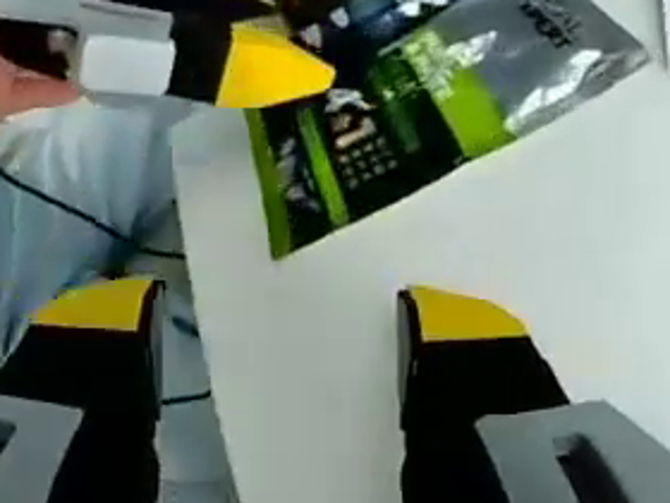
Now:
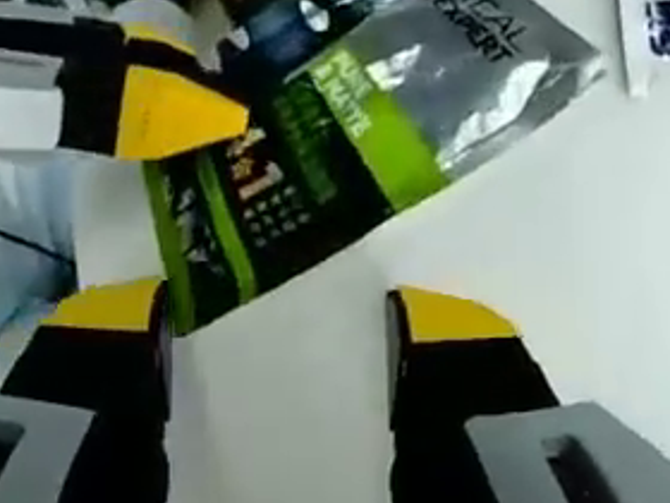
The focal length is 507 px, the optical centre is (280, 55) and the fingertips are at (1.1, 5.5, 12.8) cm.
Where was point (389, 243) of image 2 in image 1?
[464, 186]
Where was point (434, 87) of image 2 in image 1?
[507, 64]
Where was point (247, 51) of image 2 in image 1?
[346, 29]
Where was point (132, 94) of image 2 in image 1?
[237, 51]
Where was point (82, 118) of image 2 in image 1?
[190, 69]
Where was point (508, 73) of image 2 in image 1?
[567, 57]
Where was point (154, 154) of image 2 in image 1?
[253, 104]
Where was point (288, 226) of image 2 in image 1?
[378, 170]
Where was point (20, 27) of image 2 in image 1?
out of view
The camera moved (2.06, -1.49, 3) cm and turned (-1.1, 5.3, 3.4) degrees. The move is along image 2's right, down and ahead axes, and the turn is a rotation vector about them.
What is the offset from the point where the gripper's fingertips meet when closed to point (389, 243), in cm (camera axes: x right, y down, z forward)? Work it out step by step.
Same point in image 1: (464, 186)
Lens distortion: large, but it has little effect on this depth
Without the rotation = (464, 186) rotated by (1.1, -5.3, -3.4) degrees = (419, 163)
Disparity in y = 163 − 243 = -80 px
Pixels from centre = 163 − 55 = 108 px
Depth = (focal length × move down − pixels from centre × move ahead) / disparity = (507 × (-1.49) − 108 × 3) / (-80) = (-755.43 − 324) / (-80) = -1079.43 / (-80) = 13.5 cm
Right of the camera ≈ 3.1 cm
Down from the camera ≈ 5.3 cm
From the fingertips = (right, down, depth) − fingertips = (3.1, 5.3, 13.5) − (1.1, 5.5, 12.8) = (2.0, -0.2, 0.7) cm
Would closing now pinch that exact spot? maybe
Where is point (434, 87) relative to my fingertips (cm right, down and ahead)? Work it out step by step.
Same point in image 1: (507, 64)
Lens distortion: large, but it has little effect on this depth
Without the rotation = (507, 64) rotated by (1.1, -5.3, -3.4) degrees = (453, 42)
Disparity in y = 42 − 87 = -45 px
Pixels from centre = 42 − 55 = -13 px
Depth = (focal length × move down − pixels from centre × move ahead) / disparity = (507 × (-1.49) − (-13) × 3) / (-45) = (-755.43 − (-39)) / (-45) = -716.43 / (-45) = 15.9 cm
Right of the camera ≈ 5.0 cm
Down from the camera ≈ 1.0 cm
From the fingertips = (right, down, depth) − fingertips = (5.0, 1.0, 15.9) − (1.1, 5.5, 12.8) = (3.9, -4.5, 3.1) cm
Would closing now pinch that exact spot? no
